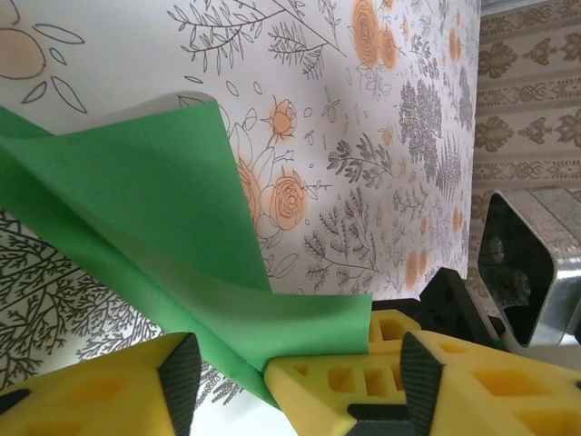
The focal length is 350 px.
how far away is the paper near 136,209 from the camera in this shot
10.6 cm
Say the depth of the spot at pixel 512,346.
13.4 cm
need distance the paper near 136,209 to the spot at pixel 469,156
60.9 cm
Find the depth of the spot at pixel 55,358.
9.1 cm
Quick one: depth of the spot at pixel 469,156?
59.6 cm
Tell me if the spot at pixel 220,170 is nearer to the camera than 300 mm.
yes
